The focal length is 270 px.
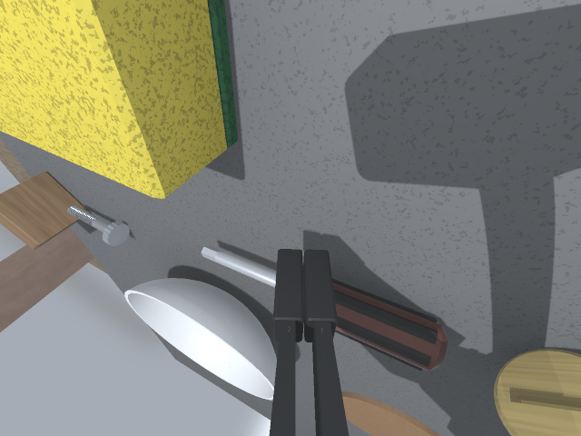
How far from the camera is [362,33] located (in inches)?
2.49

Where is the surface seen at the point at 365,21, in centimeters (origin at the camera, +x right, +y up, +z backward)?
(1.7, 4.5, -6.1)

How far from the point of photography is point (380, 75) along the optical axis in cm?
6.7

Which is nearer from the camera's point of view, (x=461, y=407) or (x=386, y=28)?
(x=386, y=28)

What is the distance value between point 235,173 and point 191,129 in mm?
40

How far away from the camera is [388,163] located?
81mm

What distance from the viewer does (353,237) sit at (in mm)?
108

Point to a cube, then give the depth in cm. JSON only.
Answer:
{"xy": [37, 210], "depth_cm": 20.8}

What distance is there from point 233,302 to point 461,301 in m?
0.139

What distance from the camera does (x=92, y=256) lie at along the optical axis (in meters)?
1.383

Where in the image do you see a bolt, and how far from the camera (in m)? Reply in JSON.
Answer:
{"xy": [110, 232], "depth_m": 0.200}

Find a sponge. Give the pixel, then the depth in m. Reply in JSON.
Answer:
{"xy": [120, 85], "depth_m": 0.055}

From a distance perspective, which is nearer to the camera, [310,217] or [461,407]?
[310,217]

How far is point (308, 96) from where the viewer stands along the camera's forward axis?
0.259 ft

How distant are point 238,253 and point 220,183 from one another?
5.2 cm

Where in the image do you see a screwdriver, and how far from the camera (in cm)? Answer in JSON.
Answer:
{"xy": [367, 318], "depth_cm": 11.3}

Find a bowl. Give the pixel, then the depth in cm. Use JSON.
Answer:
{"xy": [215, 320], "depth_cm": 16.2}

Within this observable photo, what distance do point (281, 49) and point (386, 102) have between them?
0.106 ft

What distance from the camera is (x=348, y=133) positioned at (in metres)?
0.081

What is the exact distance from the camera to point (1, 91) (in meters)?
0.077

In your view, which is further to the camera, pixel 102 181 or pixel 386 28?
pixel 102 181

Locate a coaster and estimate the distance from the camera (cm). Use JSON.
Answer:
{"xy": [381, 418], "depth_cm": 22.6}

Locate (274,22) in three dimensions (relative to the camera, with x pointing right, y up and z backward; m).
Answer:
(-0.004, 0.052, -0.070)
